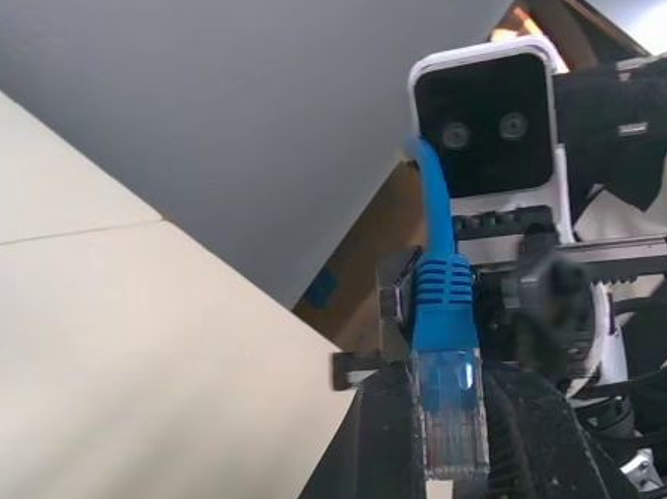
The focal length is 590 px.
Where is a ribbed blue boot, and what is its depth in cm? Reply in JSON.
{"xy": [444, 299], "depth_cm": 10.9}
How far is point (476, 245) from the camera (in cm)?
18.3
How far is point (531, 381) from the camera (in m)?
0.088
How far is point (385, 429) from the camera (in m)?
0.074
